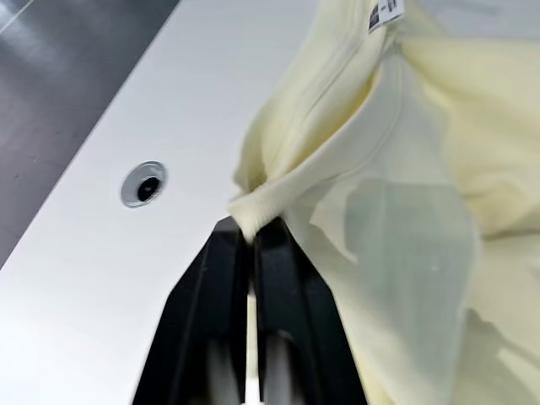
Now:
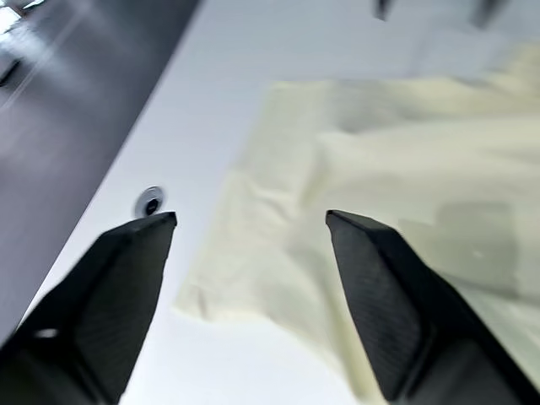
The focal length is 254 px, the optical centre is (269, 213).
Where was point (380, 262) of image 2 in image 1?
on the gripper
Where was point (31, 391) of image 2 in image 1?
on the gripper
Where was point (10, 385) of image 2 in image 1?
on the gripper
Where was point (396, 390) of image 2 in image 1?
on the gripper
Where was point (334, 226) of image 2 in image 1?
on the gripper
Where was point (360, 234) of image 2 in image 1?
on the gripper
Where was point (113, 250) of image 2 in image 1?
on the gripper
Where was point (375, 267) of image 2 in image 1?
on the gripper
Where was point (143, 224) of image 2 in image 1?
on the gripper
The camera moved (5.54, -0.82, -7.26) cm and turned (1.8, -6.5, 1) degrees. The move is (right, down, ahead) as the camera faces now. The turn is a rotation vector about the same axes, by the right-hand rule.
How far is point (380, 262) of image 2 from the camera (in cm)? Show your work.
Match in image 1: it moves with the camera, so can't triangulate
Depth by eye: about 6.3 cm
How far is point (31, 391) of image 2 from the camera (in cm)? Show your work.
Match in image 1: it moves with the camera, so can't triangulate
Depth by eye: about 4.5 cm
